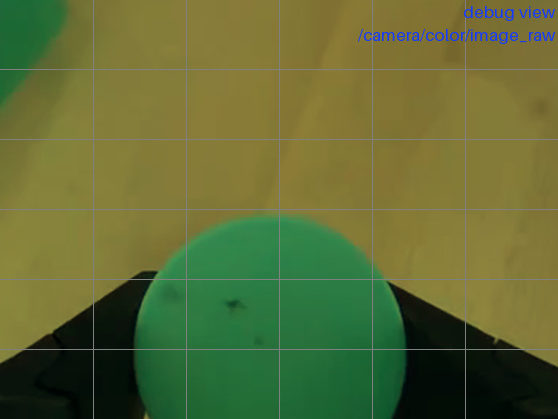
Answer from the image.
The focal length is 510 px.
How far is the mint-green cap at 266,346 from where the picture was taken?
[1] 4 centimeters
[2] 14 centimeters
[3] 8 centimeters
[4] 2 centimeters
[3]
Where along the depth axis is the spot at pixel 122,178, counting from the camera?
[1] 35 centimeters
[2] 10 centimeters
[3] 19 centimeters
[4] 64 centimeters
[3]
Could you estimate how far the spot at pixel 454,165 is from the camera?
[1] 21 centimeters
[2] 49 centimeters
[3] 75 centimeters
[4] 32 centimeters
[1]
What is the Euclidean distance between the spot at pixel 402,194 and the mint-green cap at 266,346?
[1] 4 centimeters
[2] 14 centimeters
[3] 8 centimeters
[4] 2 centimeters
[2]
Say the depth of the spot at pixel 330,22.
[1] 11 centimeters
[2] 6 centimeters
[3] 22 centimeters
[3]
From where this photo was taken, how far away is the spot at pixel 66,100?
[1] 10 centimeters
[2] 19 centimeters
[2]
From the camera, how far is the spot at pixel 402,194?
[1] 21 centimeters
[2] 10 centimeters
[1]
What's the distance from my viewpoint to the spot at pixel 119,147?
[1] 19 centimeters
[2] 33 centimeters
[1]
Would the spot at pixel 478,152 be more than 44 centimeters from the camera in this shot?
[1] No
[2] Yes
[1]
